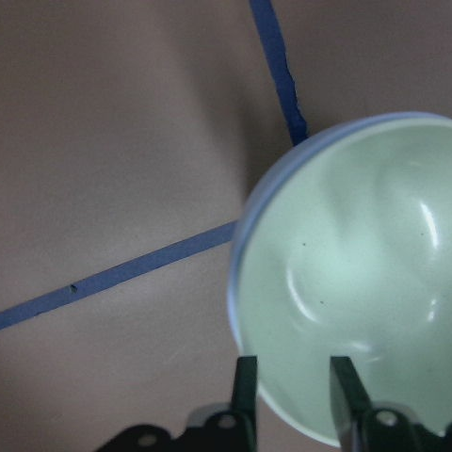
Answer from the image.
To line up with the green bowl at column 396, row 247, the gripper must shift right.
Seen from the wrist camera, the green bowl sits off the gripper axis vertically, at 0.039 m up.
The estimated depth of the green bowl from the camera is 0.229 m.
